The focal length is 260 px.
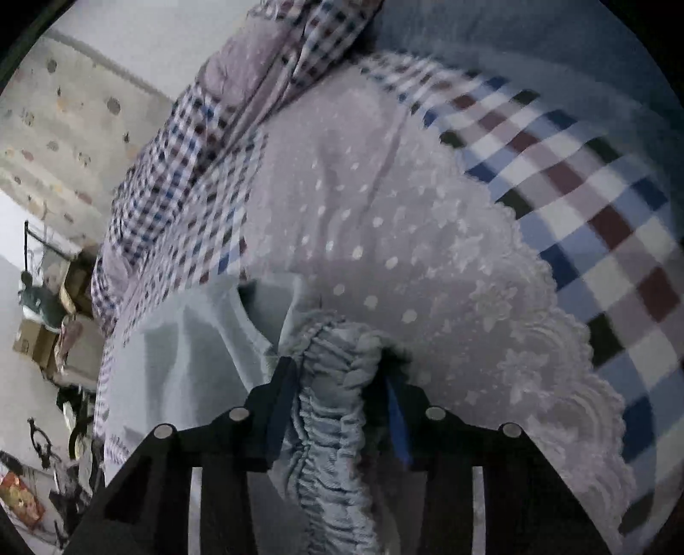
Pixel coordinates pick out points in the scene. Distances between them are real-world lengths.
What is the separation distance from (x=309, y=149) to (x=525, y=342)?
33.2cm

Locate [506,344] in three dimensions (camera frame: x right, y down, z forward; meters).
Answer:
(0.077, 0.022, 0.101)

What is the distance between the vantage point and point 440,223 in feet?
0.506

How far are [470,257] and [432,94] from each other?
8.69 inches

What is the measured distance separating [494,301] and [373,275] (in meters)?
0.078

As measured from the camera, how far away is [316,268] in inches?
8.19

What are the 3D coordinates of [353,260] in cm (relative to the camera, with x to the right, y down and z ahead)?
(1.1, -2.5, 18.6)

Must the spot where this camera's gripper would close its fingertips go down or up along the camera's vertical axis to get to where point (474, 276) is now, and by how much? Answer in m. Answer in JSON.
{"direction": "up", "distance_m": 0.046}

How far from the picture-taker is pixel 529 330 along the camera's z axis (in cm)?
9.7

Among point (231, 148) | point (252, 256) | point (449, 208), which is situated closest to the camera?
point (449, 208)

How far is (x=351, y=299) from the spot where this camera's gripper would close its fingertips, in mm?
56

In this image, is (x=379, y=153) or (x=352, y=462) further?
(x=379, y=153)

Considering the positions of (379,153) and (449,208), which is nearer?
(449,208)

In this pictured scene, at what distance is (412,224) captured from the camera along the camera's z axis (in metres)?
0.168

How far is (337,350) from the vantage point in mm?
118

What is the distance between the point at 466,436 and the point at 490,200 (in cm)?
13.7

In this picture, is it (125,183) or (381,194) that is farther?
(125,183)

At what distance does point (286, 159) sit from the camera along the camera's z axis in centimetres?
34.1

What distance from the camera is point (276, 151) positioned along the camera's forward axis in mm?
383

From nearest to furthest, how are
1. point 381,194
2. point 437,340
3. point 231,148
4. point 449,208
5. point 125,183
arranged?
point 437,340, point 449,208, point 381,194, point 231,148, point 125,183

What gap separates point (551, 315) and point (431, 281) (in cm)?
7.0

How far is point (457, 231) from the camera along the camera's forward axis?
145 millimetres

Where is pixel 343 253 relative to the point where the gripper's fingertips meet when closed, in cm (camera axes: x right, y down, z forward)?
(0.3, -6.7, 6.7)

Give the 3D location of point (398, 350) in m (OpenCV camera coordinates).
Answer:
(0.028, 0.026, 0.119)

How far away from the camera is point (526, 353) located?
9.3 centimetres

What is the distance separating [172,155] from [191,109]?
139mm

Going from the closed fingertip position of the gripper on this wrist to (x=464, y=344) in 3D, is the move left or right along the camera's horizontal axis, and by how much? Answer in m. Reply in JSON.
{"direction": "right", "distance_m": 0.060}
